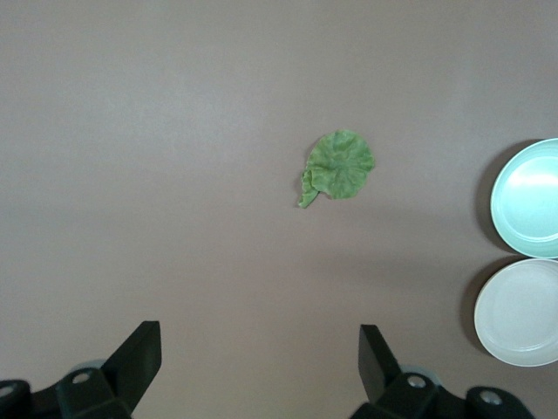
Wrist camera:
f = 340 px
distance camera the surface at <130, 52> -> Looks like 561 mm.
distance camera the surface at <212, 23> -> Looks like 550 mm.
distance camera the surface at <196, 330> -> Looks like 635 mm.
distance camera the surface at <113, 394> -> Looks like 104 mm.
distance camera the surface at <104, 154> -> Looks like 589 mm.
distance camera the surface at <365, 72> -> Looks like 554 mm.
